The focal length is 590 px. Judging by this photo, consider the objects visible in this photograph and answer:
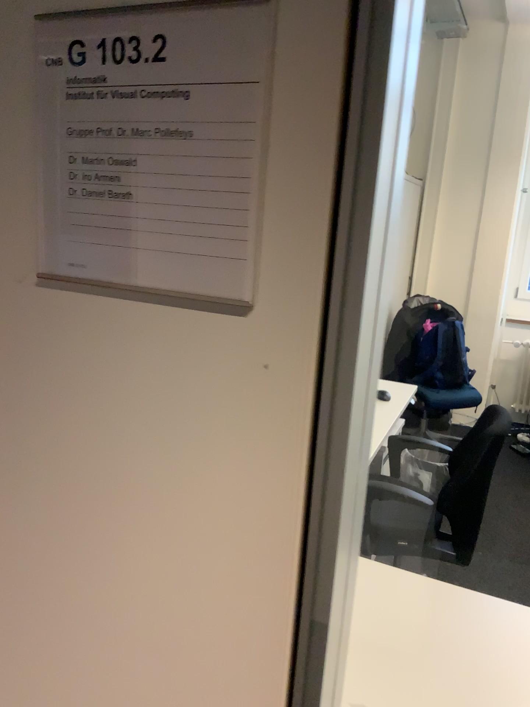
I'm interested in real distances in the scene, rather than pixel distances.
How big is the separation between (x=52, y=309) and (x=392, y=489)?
175 centimetres

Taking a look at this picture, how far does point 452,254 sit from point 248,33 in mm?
4386

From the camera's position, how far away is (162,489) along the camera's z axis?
517 millimetres

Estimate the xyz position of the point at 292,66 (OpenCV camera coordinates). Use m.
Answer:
(0.02, -0.20, 0.41)

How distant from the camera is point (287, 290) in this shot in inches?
17.4

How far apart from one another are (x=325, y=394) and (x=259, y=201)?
15cm

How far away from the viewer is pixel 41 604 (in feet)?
2.01

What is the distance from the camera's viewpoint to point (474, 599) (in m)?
1.35

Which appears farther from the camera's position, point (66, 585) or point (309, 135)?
point (66, 585)

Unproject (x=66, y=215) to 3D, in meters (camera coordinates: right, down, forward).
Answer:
(-0.17, -0.11, 0.51)

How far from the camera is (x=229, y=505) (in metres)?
0.49

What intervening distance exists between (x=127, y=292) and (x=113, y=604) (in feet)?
0.99

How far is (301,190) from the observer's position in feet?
1.41

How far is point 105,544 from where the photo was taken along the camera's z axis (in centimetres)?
56

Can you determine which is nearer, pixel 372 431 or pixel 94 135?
pixel 94 135

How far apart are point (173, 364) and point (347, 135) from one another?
224 mm

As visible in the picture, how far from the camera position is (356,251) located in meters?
0.41

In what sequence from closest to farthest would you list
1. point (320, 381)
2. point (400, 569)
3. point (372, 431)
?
point (320, 381)
point (372, 431)
point (400, 569)

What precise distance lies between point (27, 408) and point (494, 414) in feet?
2.52

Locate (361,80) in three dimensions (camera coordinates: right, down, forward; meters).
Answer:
(0.07, -0.18, 0.39)

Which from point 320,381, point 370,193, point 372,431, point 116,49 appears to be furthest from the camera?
point 372,431

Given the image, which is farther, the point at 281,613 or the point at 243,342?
the point at 281,613

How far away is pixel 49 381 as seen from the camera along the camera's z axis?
554 mm
